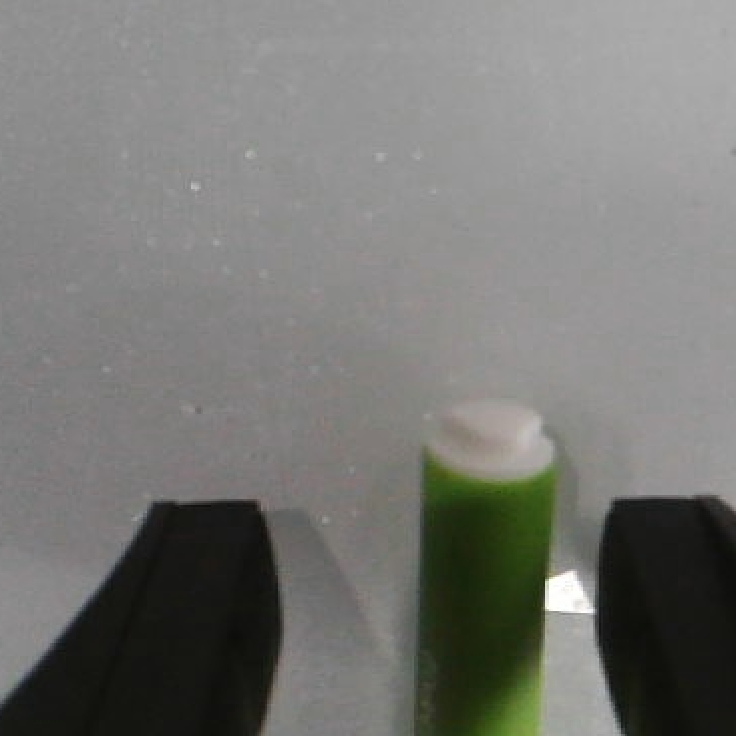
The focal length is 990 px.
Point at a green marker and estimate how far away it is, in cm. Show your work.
Location: (489, 455)
Edges: (421, 597), (542, 601)
Span in the image = √((542 - 421)² + (601 - 597)²) = 121 px
Actual span ≈ 1.4 cm
Distance = focal length · actual span / span in the image = 990 · 1.4 / 121 = 11.5 cm
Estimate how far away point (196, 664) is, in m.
0.08
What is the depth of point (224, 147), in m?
0.12
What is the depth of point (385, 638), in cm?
13.1
